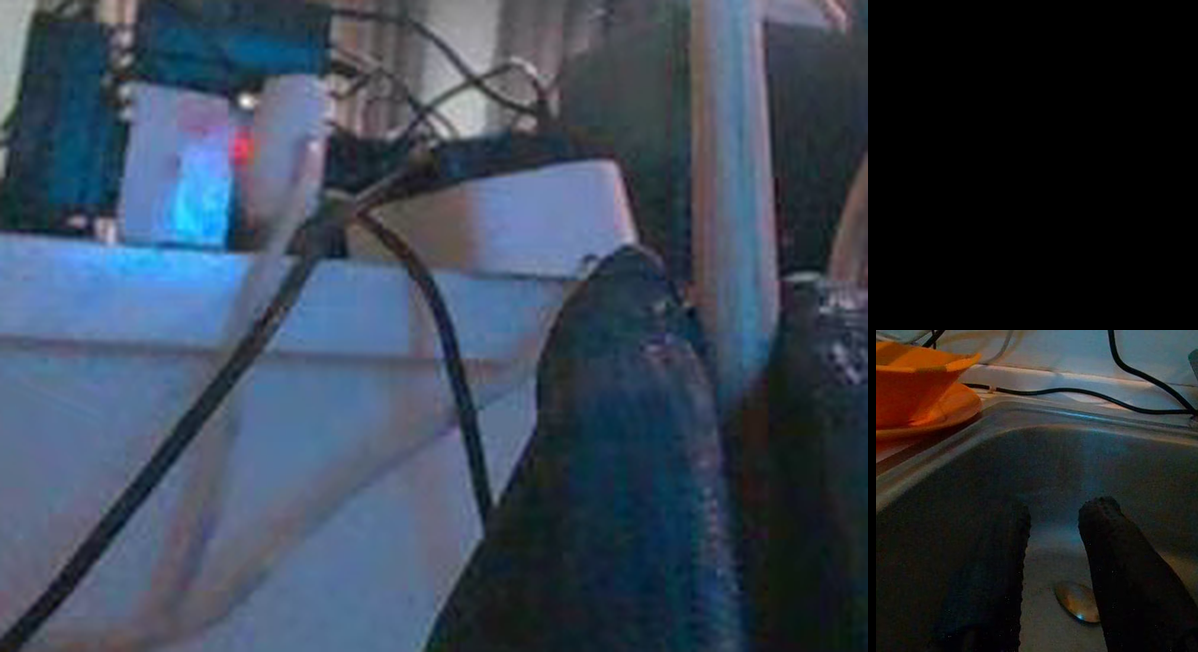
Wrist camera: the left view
Determine whether the spot at pixel column 245, row 344 is positioned farther from the camera than the thin silvery utensil handle at column 718, row 98. Answer yes or no.
Yes
Determine whether the spot at pixel column 441, row 301 is positioned farther from the camera than the spot at pixel column 474, row 636. Answer yes or no.
Yes
Determine whether the spot at pixel column 194, row 369 is positioned farther from the camera than the spot at pixel column 702, row 340. Answer yes or no.
Yes
How far is the spot at pixel column 516, row 195 located from the thin silvery utensil handle at column 718, row 98?
40 centimeters
